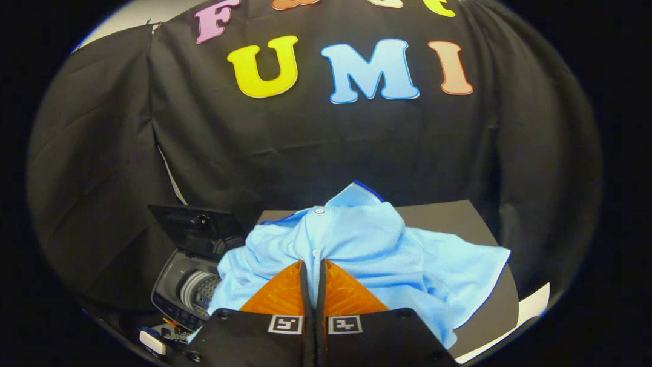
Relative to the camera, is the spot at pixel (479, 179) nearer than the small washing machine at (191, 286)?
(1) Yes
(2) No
(2) No

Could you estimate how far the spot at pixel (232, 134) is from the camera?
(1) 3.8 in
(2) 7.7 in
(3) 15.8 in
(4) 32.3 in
(4) 32.3 in

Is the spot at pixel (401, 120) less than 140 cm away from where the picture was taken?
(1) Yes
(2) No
(1) Yes

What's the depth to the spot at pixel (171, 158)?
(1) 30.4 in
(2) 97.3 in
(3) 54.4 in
(1) 30.4 in

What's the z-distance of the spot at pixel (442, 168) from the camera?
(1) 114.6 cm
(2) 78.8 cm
(2) 78.8 cm

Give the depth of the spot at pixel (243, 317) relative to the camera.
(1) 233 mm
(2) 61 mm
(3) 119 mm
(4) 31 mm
(2) 61 mm

